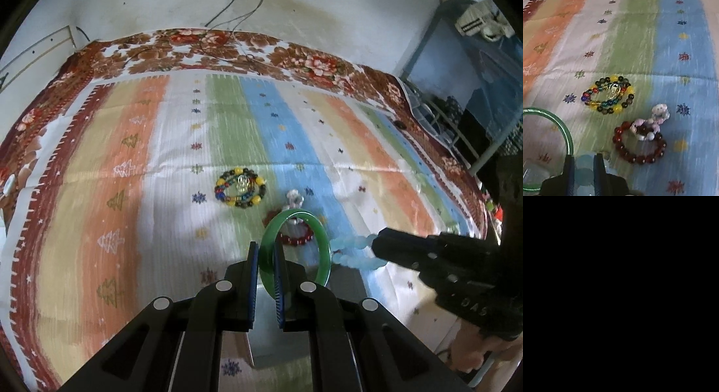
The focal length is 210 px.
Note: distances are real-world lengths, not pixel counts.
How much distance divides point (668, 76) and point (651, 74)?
31 millimetres

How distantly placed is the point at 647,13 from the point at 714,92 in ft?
0.88

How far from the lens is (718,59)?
354 millimetres

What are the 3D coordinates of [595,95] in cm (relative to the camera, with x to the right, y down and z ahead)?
(-4.3, -0.4, 34.4)

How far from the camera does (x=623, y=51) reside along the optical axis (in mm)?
402

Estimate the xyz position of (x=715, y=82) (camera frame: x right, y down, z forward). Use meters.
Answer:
(0.162, -0.028, 0.324)

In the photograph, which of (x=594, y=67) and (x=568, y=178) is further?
(x=594, y=67)

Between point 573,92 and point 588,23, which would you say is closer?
point 573,92

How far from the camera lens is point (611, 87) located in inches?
13.71

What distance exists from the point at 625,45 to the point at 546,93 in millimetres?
184

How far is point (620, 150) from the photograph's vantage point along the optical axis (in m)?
0.28

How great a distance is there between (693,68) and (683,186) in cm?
20.4

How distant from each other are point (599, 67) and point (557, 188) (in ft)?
1.04

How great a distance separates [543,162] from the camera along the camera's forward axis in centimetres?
27.7

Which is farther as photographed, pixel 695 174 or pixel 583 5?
pixel 583 5

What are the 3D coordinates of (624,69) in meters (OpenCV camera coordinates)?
(0.007, -0.052, 0.373)

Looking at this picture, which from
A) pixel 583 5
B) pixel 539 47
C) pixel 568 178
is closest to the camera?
pixel 568 178

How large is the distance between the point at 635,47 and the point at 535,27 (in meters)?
0.31

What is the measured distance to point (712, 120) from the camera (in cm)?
28.4

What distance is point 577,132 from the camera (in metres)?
0.30

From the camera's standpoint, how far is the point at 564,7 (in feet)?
1.89

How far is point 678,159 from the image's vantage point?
0.26 metres

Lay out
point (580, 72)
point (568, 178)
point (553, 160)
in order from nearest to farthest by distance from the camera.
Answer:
1. point (568, 178)
2. point (553, 160)
3. point (580, 72)
